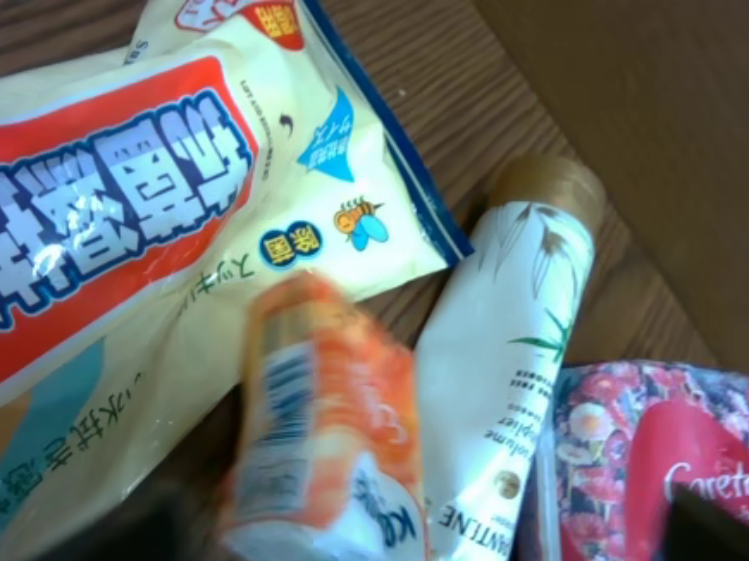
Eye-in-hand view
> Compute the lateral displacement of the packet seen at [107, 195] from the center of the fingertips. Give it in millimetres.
Probably 63mm to the left.
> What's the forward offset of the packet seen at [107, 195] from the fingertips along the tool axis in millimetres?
Approximately 39mm.
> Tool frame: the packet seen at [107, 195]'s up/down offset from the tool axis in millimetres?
Estimate: 45mm up.
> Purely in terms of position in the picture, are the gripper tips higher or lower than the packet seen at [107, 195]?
The gripper tips are lower in the picture.
